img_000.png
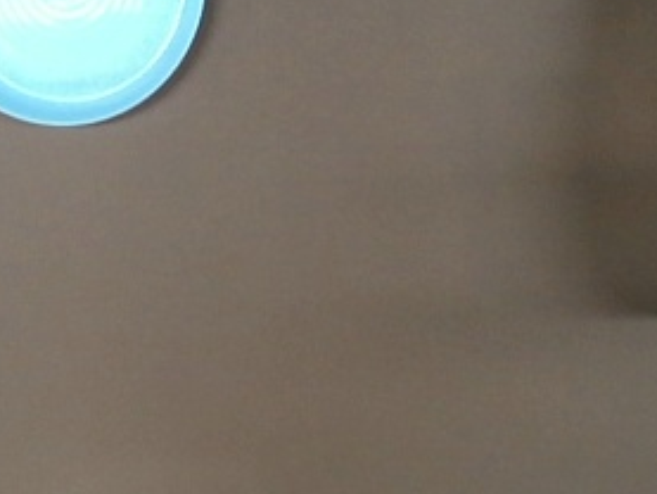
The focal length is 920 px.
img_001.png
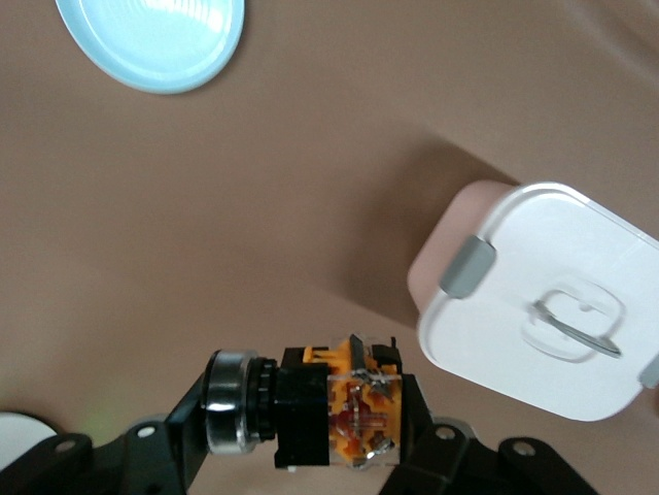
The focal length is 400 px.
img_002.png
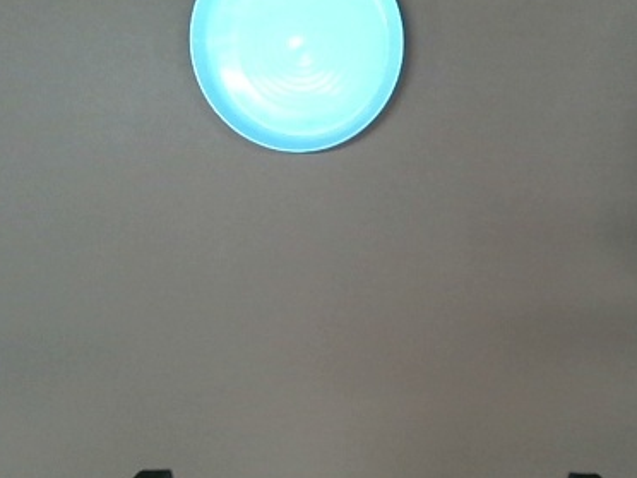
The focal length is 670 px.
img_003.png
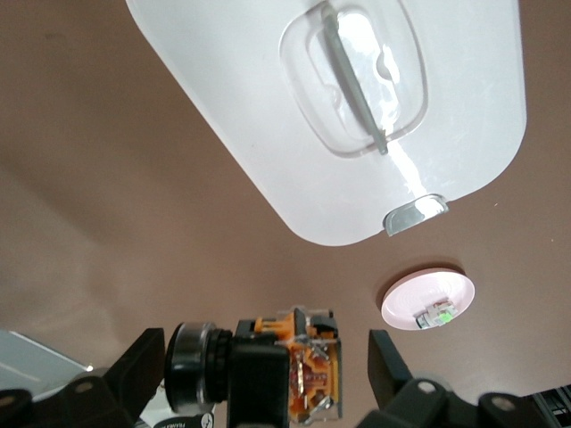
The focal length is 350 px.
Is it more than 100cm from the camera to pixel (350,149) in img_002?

No.

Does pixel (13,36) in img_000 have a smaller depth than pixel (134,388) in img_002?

Yes.

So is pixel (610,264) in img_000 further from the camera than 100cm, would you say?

No.

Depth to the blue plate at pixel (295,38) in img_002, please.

59.3cm.

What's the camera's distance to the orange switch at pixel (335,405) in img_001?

12.9cm.

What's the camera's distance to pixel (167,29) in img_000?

58.0cm.

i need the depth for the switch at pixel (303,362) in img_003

14.8cm.

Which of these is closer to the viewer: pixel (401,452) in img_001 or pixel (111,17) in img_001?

Pixel (401,452) in img_001.

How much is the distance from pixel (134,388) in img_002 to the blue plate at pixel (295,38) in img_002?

36.8cm.

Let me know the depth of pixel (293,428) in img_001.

12.8cm.

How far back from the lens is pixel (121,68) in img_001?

43.0cm.

